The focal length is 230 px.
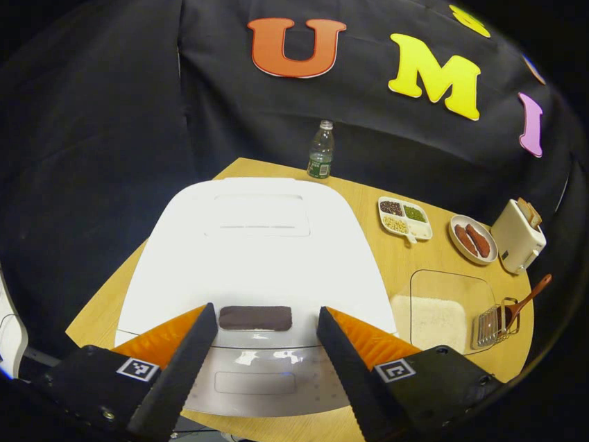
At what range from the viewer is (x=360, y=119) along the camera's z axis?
1.936 feet

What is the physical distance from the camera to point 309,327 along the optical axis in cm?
15.2

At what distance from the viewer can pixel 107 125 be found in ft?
1.36

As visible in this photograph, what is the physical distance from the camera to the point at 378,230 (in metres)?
0.47

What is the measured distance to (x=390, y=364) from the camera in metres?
0.07

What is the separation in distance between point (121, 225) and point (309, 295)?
0.76m

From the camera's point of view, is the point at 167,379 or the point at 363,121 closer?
the point at 167,379

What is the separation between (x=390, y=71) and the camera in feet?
1.53

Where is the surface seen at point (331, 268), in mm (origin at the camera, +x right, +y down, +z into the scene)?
(34, 49, 196)

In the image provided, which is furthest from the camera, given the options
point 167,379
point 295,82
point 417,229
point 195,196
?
point 295,82

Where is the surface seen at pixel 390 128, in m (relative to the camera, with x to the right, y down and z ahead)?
(0.305, -0.325, 0.586)

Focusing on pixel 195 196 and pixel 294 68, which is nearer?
pixel 195 196

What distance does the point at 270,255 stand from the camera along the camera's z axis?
0.20 m

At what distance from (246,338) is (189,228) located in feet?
0.46

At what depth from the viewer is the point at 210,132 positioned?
690 mm

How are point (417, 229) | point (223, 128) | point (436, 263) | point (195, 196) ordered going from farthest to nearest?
point (223, 128)
point (417, 229)
point (436, 263)
point (195, 196)

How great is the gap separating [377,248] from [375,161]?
0.39 meters

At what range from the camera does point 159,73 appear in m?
0.46

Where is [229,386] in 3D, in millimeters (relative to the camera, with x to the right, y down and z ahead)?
(-42, 133, 110)

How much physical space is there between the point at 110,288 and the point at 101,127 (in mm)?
527

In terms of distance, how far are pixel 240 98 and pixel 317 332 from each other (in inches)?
28.71

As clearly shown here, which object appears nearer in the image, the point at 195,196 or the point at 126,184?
the point at 195,196

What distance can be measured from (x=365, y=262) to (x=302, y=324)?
0.300ft
